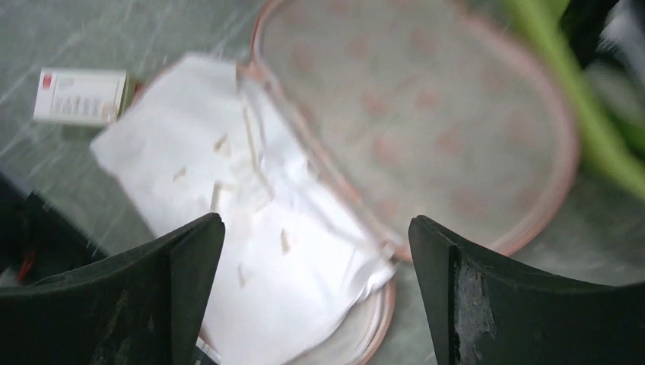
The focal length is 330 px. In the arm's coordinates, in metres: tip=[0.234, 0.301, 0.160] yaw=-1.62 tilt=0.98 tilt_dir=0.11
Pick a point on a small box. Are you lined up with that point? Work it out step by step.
Small box: at (84, 96)
Going straight down, the gripper lands at: (357, 217)
Offset right in the image ≈ -0.276 m
Offset up in the image ≈ 0.120 m
Image right, in the arm's axes = (cos(yaw), sin(yaw)) = (cos(-1.62), sin(-1.62)) = (-0.049, -0.999)
Image up, in the arm's axes = (-sin(yaw), cos(yaw)) = (0.999, -0.049)
Move = offset right * image right + offset up * image up = -0.276 * (-0.049, -0.999) + 0.120 * (0.999, -0.049) = (0.133, 0.270) m
Goal = tip + move = (0.234, 0.301) + (0.133, 0.270) = (0.367, 0.571) m
Length of the move = sqrt(0.133^2 + 0.270^2) = 0.301 m
Lined up (within 0.02 m)? 0.301 >= 0.02, so no
